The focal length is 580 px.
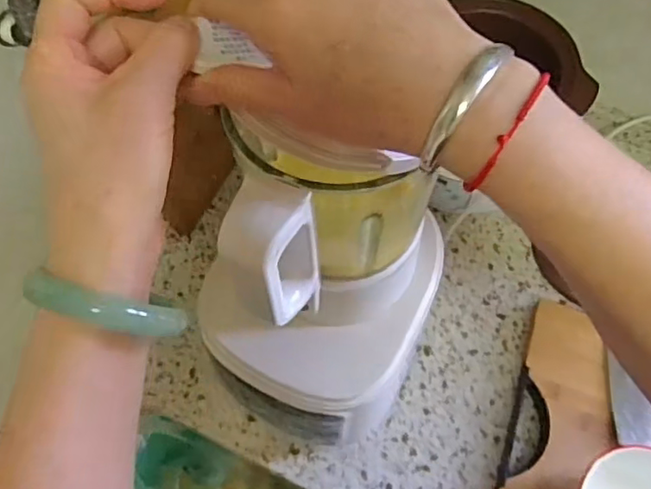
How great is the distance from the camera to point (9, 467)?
247 mm

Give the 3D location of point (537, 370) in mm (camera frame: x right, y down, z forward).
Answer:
(230, 132, 643)

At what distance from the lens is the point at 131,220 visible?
0.758 feet

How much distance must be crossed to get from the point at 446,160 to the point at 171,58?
118 millimetres

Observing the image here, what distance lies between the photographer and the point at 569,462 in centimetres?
59.1

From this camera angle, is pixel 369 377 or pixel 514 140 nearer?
pixel 514 140

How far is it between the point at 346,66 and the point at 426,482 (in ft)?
1.71

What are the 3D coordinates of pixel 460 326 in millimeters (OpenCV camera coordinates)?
(159, 91, 692)

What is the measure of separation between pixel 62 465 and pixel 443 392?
47.8cm

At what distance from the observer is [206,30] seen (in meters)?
0.27

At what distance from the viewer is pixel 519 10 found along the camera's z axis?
1.996 feet

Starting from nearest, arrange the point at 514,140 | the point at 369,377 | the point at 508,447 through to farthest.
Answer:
the point at 514,140
the point at 369,377
the point at 508,447

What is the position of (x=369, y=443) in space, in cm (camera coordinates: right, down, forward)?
(4.8, 20.3, 63.9)

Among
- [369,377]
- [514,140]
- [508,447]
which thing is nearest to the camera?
[514,140]

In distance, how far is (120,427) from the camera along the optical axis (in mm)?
269

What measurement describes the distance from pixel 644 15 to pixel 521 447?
1.648ft

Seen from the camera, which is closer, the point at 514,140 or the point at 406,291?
the point at 514,140

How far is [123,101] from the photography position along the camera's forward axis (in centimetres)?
22.8

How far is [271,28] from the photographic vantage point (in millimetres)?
218

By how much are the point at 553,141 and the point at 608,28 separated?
57.9 cm

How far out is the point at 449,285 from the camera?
0.71m

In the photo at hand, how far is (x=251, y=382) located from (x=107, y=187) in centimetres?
33.2
